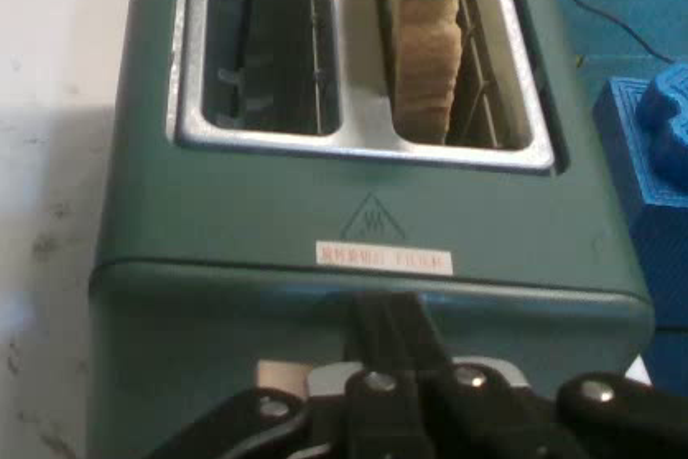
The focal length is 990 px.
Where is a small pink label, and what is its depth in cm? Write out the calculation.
Position in the image: (387, 259)
Opposite edges: (316, 252), (451, 263)
Size in pixels = sqrt((451 - 316)**2 + (263 - 252)**2) = 135 px
True size ~ 3.0 cm
Distance from the camera = focal length * true size / size in pixels = 990 * 3.0 / 135 = 22.0 cm
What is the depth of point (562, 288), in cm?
22.2
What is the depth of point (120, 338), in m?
0.23
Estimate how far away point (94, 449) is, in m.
0.28
